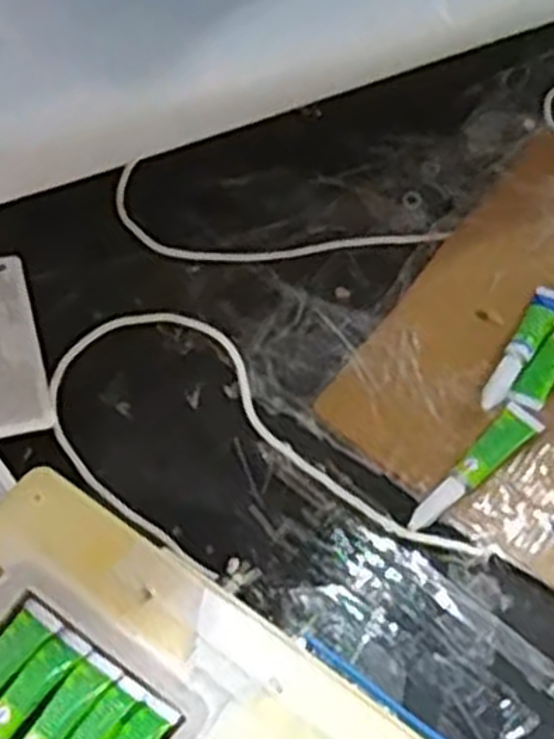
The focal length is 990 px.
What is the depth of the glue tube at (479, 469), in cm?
48.3
